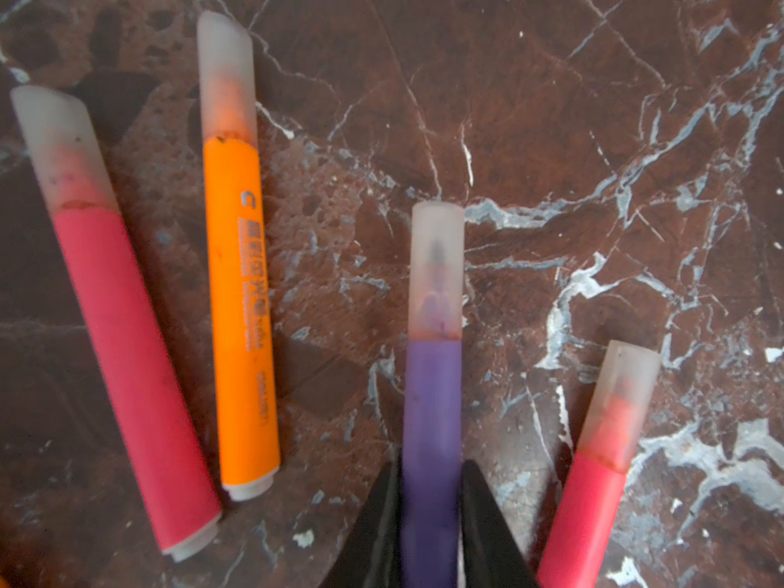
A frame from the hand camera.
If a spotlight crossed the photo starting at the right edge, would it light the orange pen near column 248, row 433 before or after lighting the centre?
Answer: after
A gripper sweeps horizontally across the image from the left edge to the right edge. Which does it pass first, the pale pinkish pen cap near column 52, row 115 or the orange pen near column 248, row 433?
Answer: the pale pinkish pen cap
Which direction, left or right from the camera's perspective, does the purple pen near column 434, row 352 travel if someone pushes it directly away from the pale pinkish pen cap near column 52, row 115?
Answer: right
